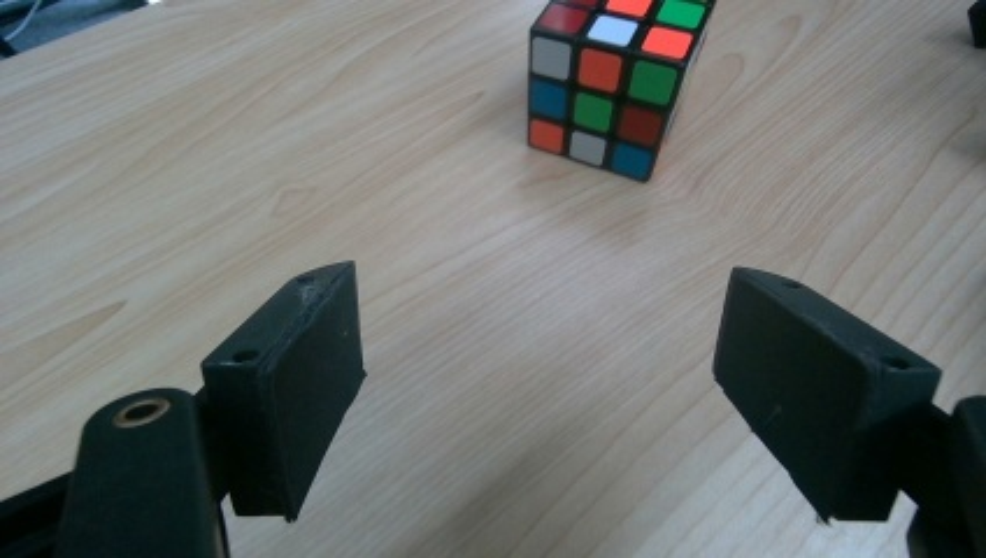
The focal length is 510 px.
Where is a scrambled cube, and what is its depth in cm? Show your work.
Pixel: (615, 47)
Edges: (531, 45), (679, 92)
Apparent span = √((679 − 531)² + (92 − 45)²) = 155 px
Physical span ≈ 5.5 cm
Depth = focal length × physical span / apparent span = 510 × 5.5 / 155 = 18.1 cm
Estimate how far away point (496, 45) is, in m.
0.263
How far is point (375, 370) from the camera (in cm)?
17.4
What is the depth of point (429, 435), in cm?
16.2
